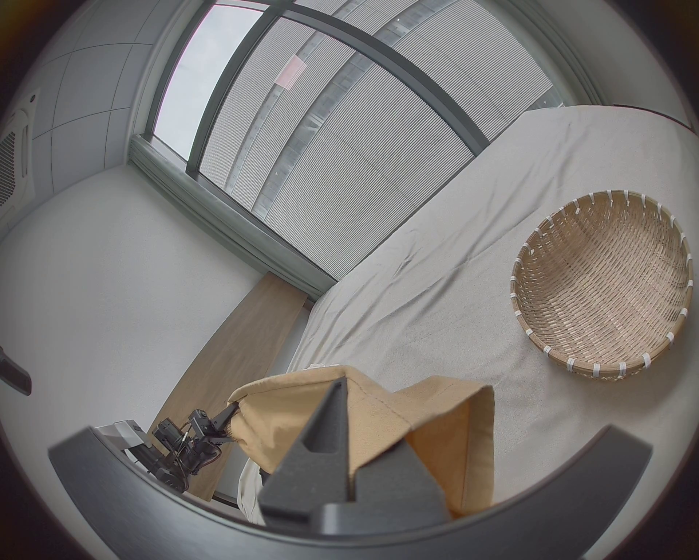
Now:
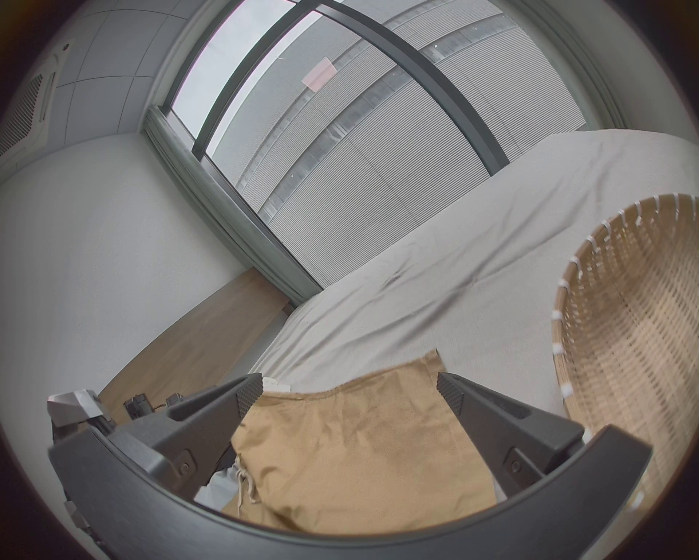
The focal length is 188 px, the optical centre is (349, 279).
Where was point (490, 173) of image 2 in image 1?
[474, 153]
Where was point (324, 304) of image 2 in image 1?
[345, 294]
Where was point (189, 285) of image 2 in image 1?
[215, 300]
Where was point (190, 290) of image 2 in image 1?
[217, 304]
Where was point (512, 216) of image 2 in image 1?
[494, 201]
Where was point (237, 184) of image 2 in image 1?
[238, 197]
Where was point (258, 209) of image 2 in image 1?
[263, 217]
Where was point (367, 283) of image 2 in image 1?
[382, 269]
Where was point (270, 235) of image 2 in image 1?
[280, 239]
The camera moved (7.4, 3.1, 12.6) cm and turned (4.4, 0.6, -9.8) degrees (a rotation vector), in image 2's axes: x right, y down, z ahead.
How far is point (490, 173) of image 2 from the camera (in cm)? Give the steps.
In image 1: (474, 153)
Lens distortion: too large to triangulate
Depth by eye: about 78.3 cm
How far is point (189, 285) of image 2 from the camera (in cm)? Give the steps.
In image 1: (215, 300)
Lens distortion: too large to triangulate
Depth by eye: about 97.4 cm
